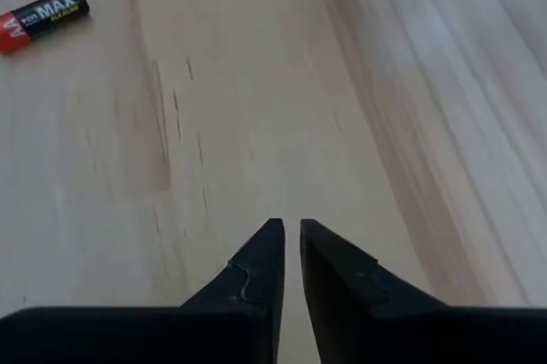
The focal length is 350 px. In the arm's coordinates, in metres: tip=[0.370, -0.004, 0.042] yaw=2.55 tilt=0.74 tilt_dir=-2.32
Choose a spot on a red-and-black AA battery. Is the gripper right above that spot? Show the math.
Red-and-black AA battery: at (34, 22)
Spot straight below the gripper: (263, 256)
Gap right in the image: about -0.115 m
Gap up in the image: about 0.107 m
Image right, in the arm's axes = (cos(yaw), sin(yaw)) = (cos(2.55), sin(2.55)) = (-0.830, 0.558)
Image up, in the arm's axes = (-sin(yaw), cos(yaw)) = (-0.558, -0.830)
Move = gap right * image right + gap up * image up = -0.115 * (-0.830, 0.558) + 0.107 * (-0.558, -0.830) = (0.036, -0.153) m
Target = tip + move = (0.370, -0.004) + (0.036, -0.153) = (0.406, -0.157) m
Distance to move = sqrt(0.036^2 + (-0.153)^2) = 0.157 m
Lined up (within 0.02 m)? 0.157 >= 0.02, so no
